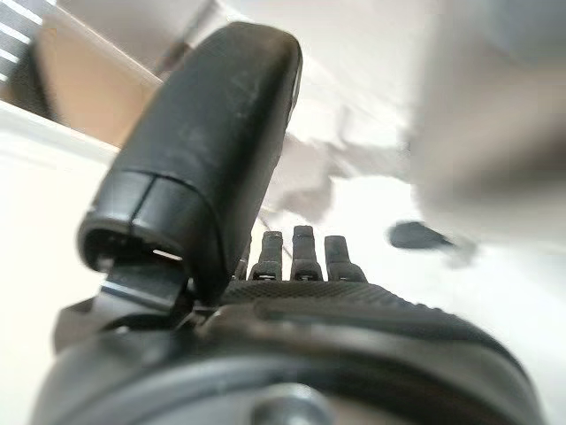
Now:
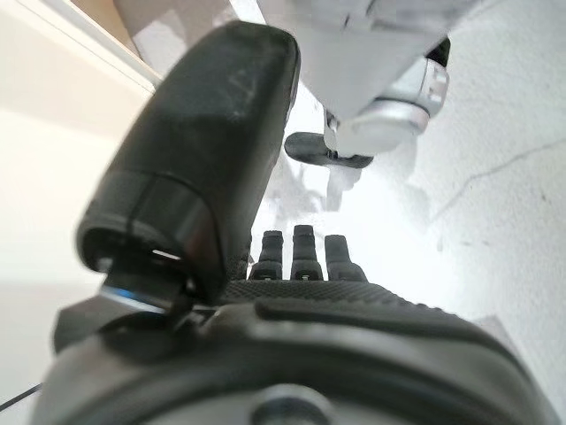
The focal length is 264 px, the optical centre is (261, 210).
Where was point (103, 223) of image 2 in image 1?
on the gripper
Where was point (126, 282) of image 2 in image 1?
on the gripper
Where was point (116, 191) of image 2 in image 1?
on the gripper
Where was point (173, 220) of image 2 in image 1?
on the gripper
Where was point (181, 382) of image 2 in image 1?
on the gripper
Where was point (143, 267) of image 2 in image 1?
on the gripper
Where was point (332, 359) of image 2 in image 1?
on the gripper
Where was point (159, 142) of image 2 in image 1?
on the gripper
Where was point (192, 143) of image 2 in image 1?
on the gripper
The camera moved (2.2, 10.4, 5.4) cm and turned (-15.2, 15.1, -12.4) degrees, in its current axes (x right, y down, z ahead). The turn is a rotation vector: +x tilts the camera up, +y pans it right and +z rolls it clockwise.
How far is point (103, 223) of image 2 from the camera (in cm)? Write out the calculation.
In image 1: it moves with the camera, so can't triangulate
Depth by eye ≈ 4.9 cm
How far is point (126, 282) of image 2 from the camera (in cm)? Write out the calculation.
In image 1: it moves with the camera, so can't triangulate
Depth by eye ≈ 5.3 cm
